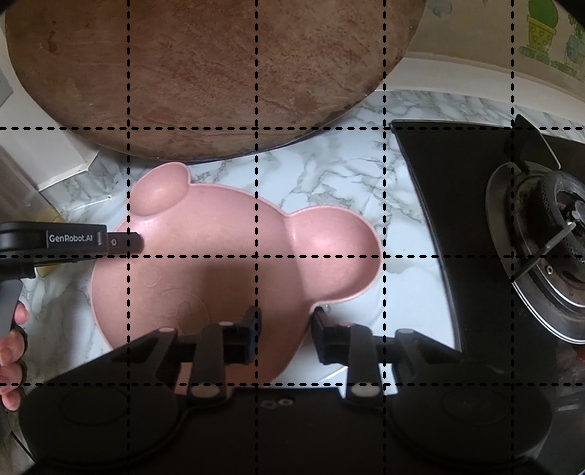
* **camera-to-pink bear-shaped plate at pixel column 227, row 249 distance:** 8.4 in
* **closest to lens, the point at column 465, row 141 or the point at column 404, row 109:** The point at column 465, row 141
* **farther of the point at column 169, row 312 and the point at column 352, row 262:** The point at column 169, row 312
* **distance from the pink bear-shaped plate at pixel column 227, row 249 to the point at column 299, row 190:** 3.4 in
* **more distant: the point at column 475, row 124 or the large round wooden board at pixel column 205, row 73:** The point at column 475, row 124
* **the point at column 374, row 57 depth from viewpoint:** 7.3 in
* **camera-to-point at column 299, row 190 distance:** 9.7 in
